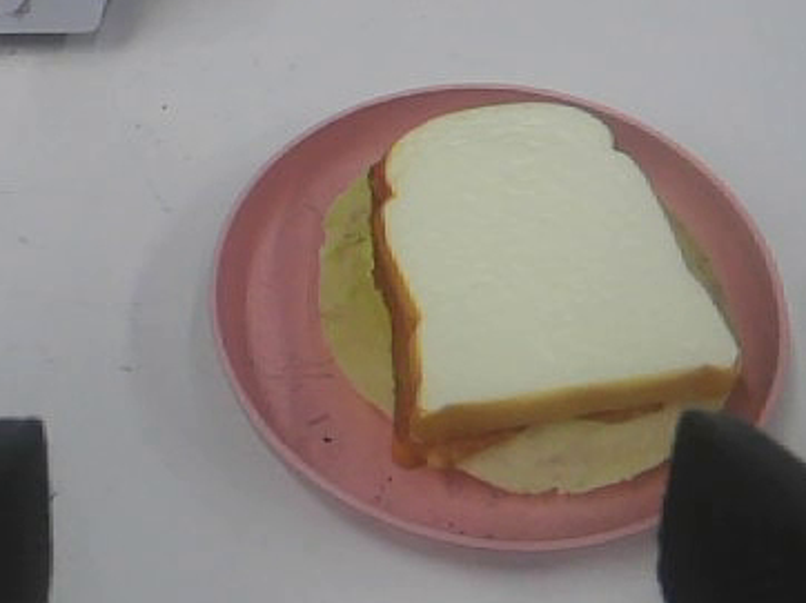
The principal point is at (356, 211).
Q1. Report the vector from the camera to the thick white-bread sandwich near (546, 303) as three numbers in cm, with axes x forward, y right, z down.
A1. 36.8, 6.4, 3.3

